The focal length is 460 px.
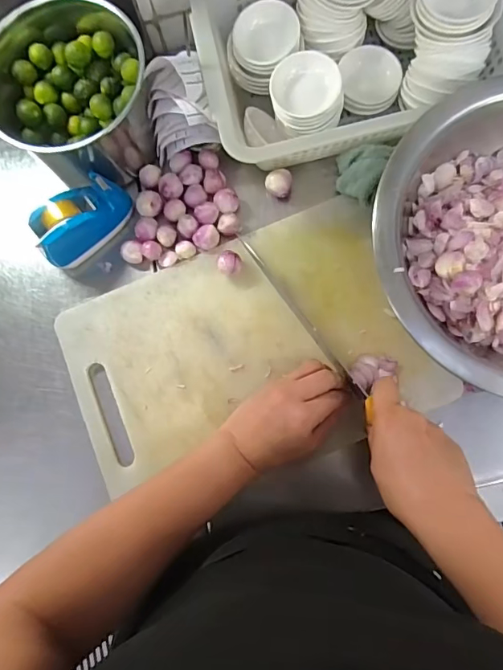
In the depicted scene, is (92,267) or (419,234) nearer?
(419,234)

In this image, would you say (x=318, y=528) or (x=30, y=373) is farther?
(x=30, y=373)

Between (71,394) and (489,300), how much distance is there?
0.460m

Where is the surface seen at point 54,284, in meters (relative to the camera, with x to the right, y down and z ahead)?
(-0.236, -0.060, 0.552)

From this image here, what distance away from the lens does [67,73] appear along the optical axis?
513mm

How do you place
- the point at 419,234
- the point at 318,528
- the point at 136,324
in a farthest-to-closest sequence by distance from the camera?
the point at 136,324 > the point at 419,234 > the point at 318,528

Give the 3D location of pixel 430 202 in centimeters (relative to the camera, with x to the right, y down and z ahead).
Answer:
(18.6, -13.7, 47.9)

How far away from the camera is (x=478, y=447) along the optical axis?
488 mm

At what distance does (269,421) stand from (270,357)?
0.322ft

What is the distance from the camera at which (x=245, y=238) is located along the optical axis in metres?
0.537

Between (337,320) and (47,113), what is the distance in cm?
39.6

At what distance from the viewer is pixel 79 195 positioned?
512 millimetres

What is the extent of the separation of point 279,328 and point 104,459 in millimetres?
237

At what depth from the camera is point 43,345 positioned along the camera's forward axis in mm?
537

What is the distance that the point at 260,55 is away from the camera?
1.673 feet

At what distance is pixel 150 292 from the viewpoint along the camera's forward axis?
52.9cm

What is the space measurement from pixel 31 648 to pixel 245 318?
1.115ft

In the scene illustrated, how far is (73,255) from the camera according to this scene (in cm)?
53.2

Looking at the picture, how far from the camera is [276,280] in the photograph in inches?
20.57

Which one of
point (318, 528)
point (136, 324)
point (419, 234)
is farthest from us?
point (136, 324)

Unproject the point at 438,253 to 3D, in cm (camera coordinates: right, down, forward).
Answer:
(18.9, -8.2, 46.6)

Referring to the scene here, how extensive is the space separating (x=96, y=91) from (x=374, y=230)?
350 mm
